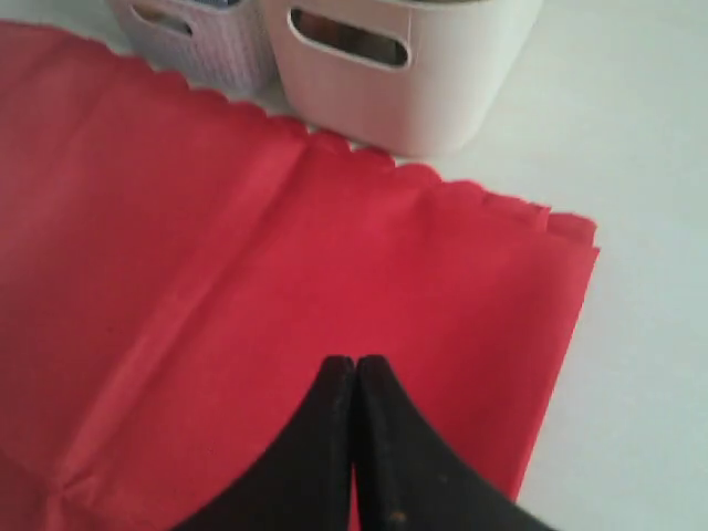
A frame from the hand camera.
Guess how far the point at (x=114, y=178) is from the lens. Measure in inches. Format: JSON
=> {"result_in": 15.7}
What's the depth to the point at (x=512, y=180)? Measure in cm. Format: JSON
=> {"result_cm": 39.4}
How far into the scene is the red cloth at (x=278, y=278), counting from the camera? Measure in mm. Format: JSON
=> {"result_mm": 356}
